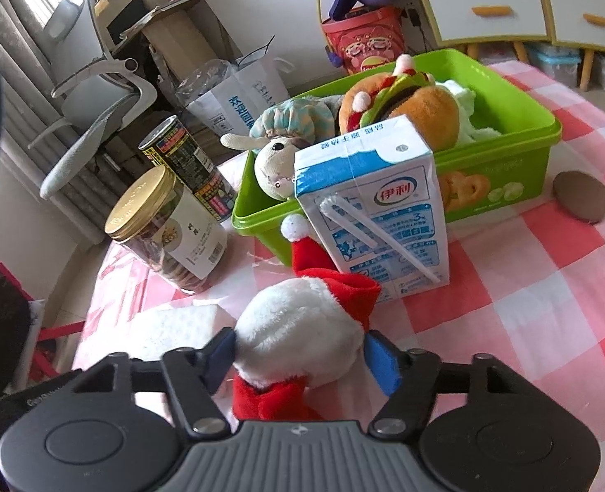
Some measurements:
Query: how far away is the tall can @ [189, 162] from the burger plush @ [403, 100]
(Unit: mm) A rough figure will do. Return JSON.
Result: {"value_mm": 228}
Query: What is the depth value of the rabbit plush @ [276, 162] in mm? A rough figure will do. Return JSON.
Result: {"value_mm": 215}
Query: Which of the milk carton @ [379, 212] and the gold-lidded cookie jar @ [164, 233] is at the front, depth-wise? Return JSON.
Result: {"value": "milk carton"}
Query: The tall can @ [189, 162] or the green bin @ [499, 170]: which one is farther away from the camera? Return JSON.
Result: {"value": "tall can"}
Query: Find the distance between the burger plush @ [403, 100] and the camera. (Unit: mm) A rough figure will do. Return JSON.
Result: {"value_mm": 161}
